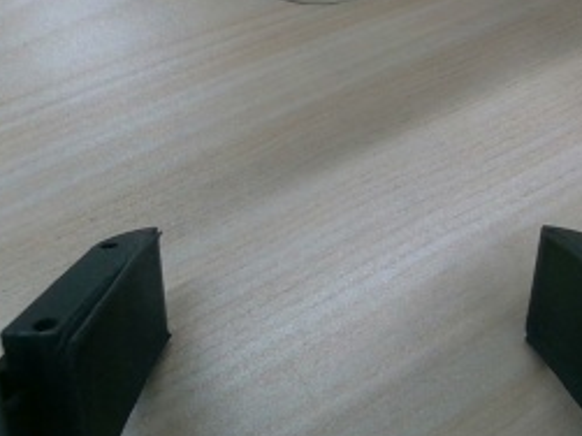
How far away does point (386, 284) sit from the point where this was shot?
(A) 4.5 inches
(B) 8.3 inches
A
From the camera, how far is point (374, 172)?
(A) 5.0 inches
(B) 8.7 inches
A
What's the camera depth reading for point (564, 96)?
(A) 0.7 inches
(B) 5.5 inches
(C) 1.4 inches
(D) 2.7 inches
B
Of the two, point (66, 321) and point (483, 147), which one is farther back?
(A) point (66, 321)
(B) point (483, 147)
B
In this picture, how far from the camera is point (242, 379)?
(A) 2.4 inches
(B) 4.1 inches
B
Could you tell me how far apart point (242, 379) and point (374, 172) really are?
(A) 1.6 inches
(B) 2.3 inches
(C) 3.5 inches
B
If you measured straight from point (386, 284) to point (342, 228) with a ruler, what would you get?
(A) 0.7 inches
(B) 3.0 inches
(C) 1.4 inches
A
